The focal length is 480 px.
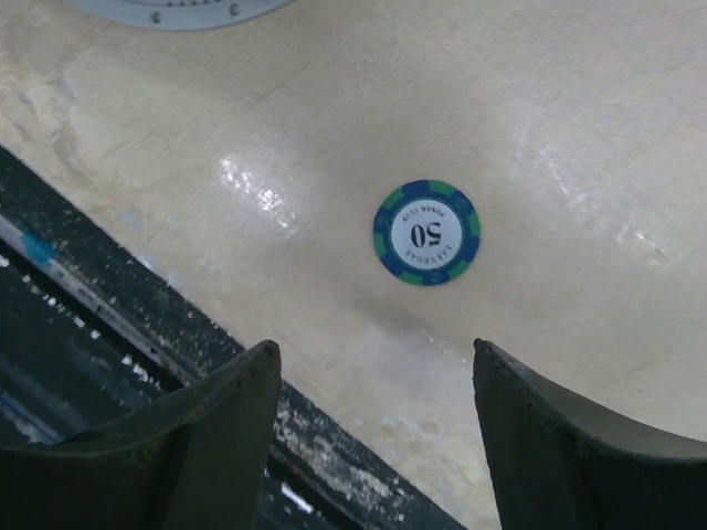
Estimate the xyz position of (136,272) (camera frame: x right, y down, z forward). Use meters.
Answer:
(-0.092, 0.003, 0.208)

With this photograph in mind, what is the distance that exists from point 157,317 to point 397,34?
15.0cm

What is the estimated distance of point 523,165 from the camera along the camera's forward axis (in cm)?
16.7

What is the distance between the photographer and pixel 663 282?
167 mm

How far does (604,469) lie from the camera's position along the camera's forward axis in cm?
6.1

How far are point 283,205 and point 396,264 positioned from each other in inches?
1.94

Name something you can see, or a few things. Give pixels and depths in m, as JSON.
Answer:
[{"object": "blue-green chip", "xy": [425, 232], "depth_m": 0.180}]

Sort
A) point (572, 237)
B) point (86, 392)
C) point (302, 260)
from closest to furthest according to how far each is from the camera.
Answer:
point (572, 237)
point (302, 260)
point (86, 392)

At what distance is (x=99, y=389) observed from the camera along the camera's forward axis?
8.69 inches

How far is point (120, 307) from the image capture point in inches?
8.39

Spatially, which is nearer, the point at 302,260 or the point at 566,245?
the point at 566,245

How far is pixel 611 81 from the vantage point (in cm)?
15.5

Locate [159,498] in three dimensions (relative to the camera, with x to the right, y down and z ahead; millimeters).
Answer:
(-28, 34, 70)

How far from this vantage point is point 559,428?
0.254 ft

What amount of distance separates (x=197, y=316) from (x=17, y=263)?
0.276 feet

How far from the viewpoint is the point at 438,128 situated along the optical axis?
0.559ft

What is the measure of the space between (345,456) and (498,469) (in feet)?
0.36

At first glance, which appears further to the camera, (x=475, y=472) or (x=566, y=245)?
(x=475, y=472)
